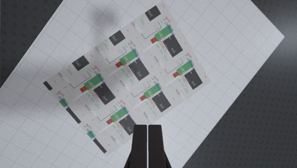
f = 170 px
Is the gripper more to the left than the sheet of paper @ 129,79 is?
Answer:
nope
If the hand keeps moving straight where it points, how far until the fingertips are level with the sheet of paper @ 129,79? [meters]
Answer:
0.249
